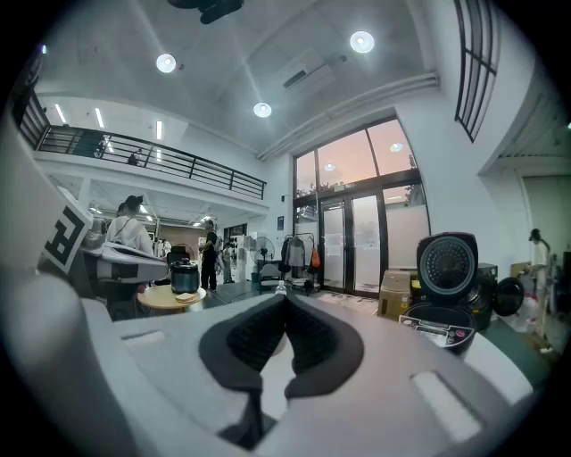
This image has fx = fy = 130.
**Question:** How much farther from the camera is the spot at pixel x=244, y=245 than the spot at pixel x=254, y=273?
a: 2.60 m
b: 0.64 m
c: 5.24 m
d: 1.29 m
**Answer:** b

